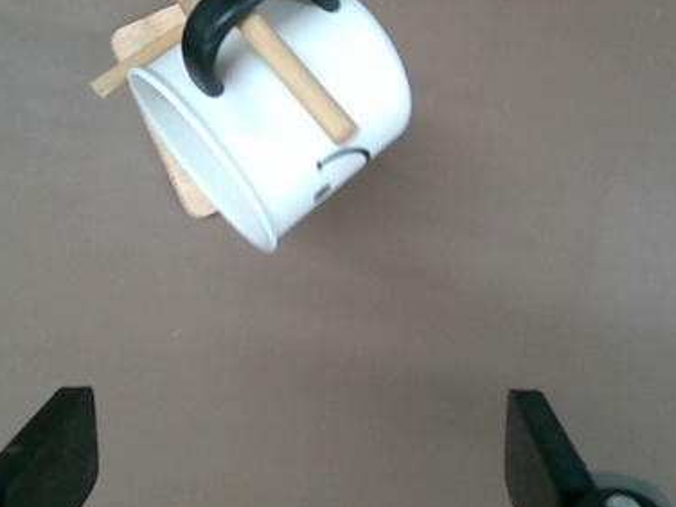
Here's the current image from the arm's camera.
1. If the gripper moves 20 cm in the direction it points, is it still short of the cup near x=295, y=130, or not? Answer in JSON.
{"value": false}
